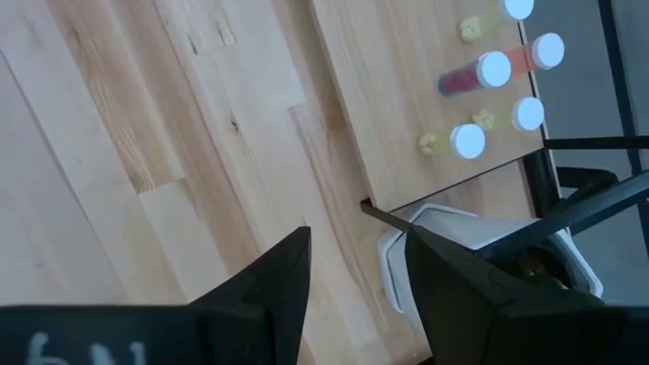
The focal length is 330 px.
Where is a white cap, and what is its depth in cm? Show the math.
Location: (549, 49)
Endpoints: (548, 33), (548, 69)
Size in pixels = 69 - 33 = 36 px
True size ≈ 2.8 cm
Distance from the camera = focal length * true size / size in pixels = 330 * 2.8 / 36 = 25.7 cm
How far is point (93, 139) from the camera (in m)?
0.28
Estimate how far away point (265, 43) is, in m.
0.31
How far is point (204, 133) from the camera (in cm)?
30.1
